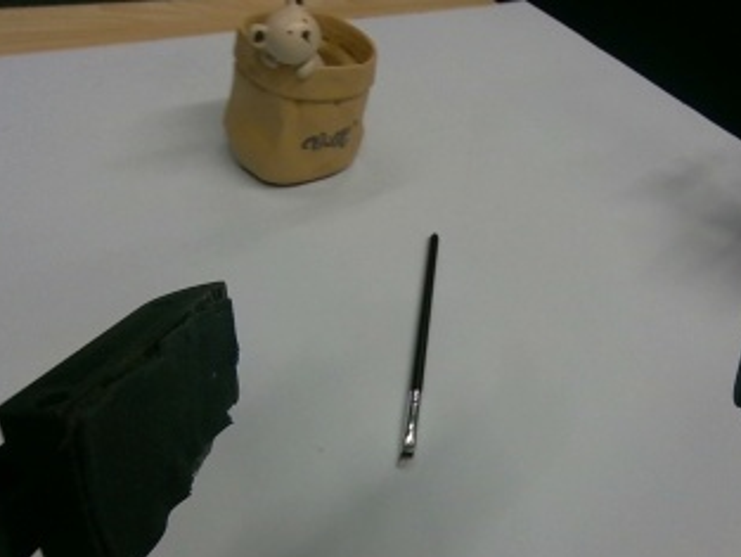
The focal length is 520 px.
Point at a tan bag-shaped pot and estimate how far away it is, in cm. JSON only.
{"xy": [299, 105], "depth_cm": 27.7}
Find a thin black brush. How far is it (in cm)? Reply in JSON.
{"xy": [422, 342], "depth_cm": 26.6}
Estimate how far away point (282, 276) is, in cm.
26.9
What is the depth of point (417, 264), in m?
0.304
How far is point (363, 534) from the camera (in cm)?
20.0
